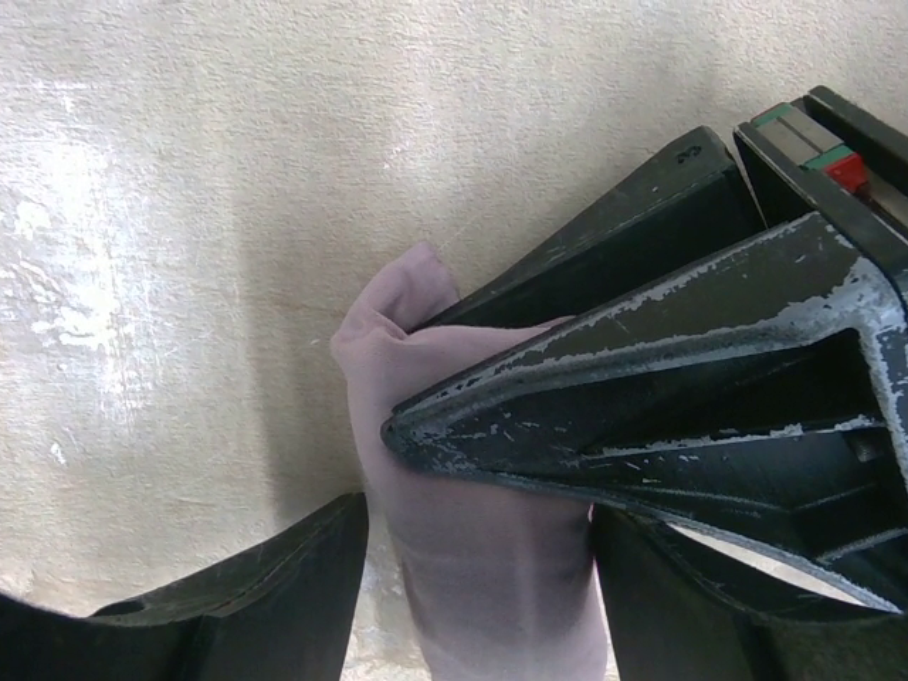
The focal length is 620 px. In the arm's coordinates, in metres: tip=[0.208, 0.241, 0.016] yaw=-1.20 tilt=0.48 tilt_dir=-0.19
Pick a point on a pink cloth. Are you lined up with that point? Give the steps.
Pink cloth: pixel (491, 542)
Where the gripper would land: (474, 499)
Gap right in the image ≈ -0.001 m
Gap up in the image ≈ 0.000 m
Image right, in the arm's axes = (cos(yaw), sin(yaw)) = (cos(-1.20), sin(-1.20)) = (0.362, -0.932)
Image up, in the arm's axes = (-sin(yaw), cos(yaw)) = (0.932, 0.362)
Move = gap right * image right + gap up * image up = -0.001 * (0.362, -0.932) + 0.000 * (0.932, 0.362) = (0.000, 0.001) m
Goal = tip + move = (0.208, 0.241) + (0.000, 0.001) = (0.208, 0.242) m
Distance to move = sqrt(0.000^2 + 0.001^2) = 0.001 m
Lined up (within 0.02 m)? 0.001 < 0.02, so yes
